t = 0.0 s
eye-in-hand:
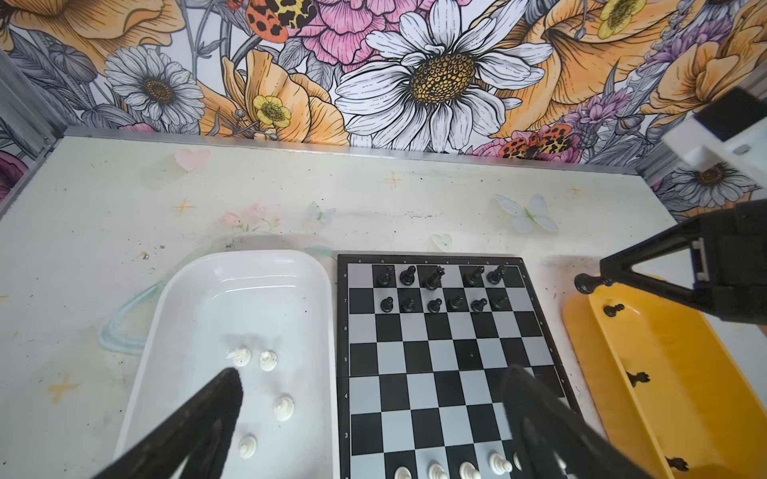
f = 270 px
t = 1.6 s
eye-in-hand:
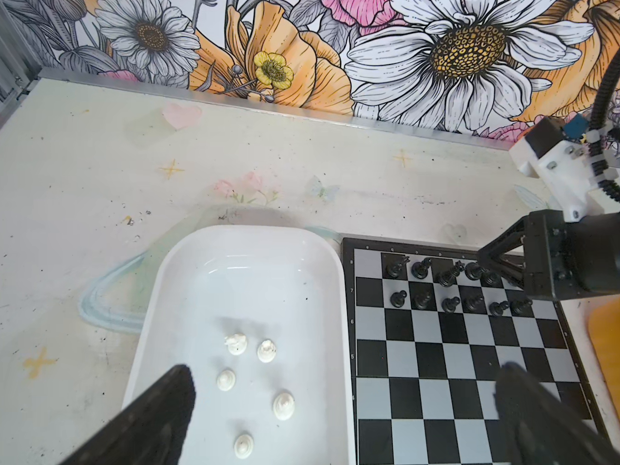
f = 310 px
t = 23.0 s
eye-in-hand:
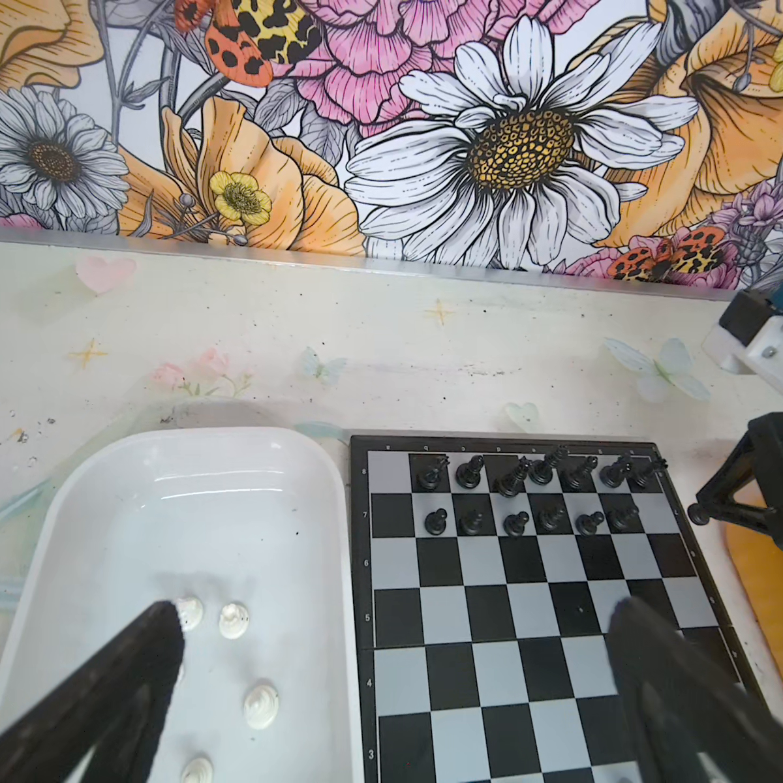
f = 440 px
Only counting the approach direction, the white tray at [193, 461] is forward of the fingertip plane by 18.4 centimetres.
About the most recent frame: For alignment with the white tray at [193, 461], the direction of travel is left.
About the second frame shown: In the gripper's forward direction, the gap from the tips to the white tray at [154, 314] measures 13.0 centimetres.
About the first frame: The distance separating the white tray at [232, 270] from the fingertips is 27.2 centimetres.
